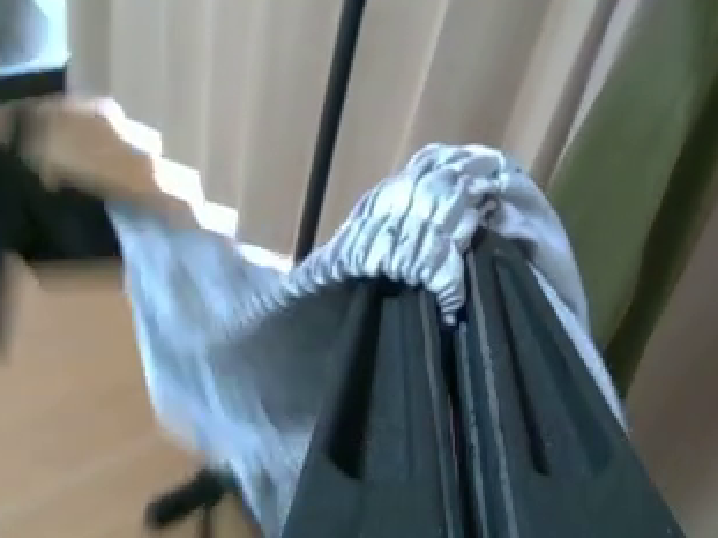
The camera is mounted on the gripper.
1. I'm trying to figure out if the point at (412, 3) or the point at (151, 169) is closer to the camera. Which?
The point at (412, 3) is nearer the lens.
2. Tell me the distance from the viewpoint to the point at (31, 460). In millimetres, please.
The camera is 1051 millimeters from the point at (31, 460).
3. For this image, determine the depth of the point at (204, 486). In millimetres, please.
Depth: 1054 millimeters.
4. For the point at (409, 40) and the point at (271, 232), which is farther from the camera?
Probably the point at (271, 232).
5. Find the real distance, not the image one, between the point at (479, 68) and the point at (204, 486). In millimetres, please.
Around 671 millimeters, point to point.
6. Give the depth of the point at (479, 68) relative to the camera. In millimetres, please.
Depth: 816 millimeters.
